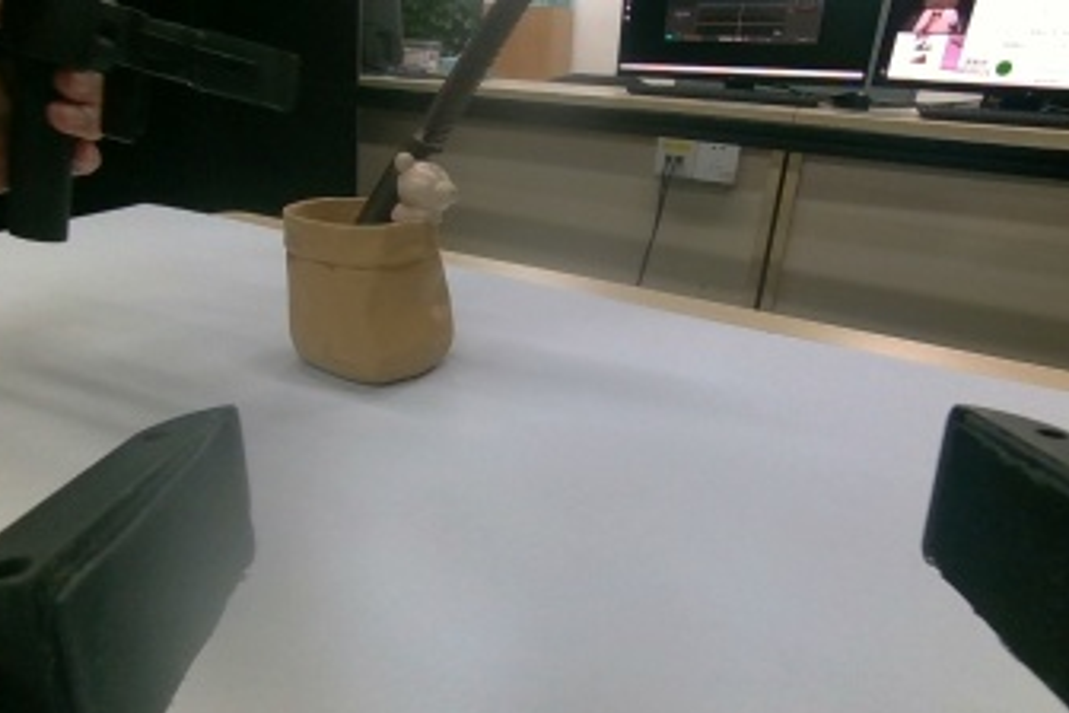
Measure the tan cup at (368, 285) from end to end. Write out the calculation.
Physical span ≈ 7.4 cm
Edge pixels: (365, 227), (375, 383)
Span in the image = √((375 − 365)² + (383 − 227)²) = 156 px
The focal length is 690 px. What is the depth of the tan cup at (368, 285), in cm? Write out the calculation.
Distance = focal length × physical span / span in the image = 690 × 7.4 / 156 = 32.7 cm
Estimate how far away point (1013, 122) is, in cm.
126.2
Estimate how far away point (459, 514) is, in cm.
25.1
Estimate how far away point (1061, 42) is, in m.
1.327
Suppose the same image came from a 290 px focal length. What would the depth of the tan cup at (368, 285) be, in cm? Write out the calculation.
Distance = focal length × physical span / span in the image = 290 × 7.4 / 156 = 13.8 cm
